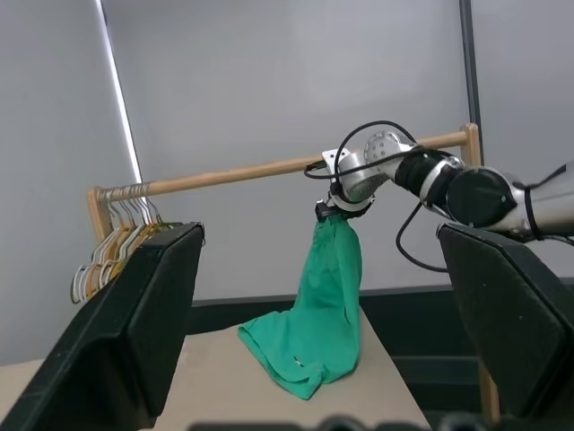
Let me check the distance from the point at (x=526, y=202) to the rack at (x=268, y=166).
Answer:
452 millimeters
does the point at (x=526, y=202) sit closer to the lens than the rack at (x=268, y=166) does
Answer:
yes
Depth estimate for the point at (x=111, y=94), please.
Answer:
1315 millimeters
From the camera's point of view, is the point at (x=259, y=338) or the point at (x=159, y=412) farther away?
Answer:
the point at (x=259, y=338)
Depth order question: does the point at (x=387, y=399) come after the point at (x=181, y=298) going away from the camera?
Answer:
yes
